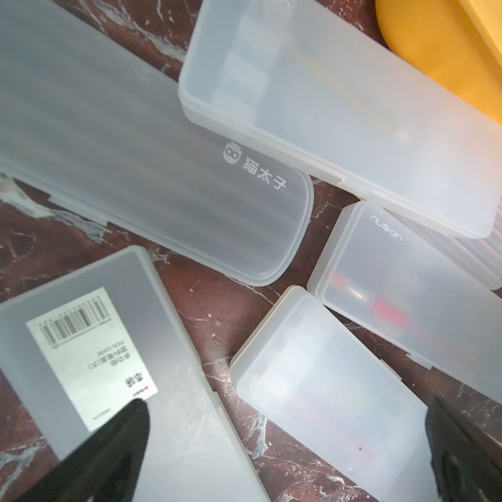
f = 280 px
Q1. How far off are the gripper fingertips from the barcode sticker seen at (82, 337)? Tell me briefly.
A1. 10.0 centimeters away.

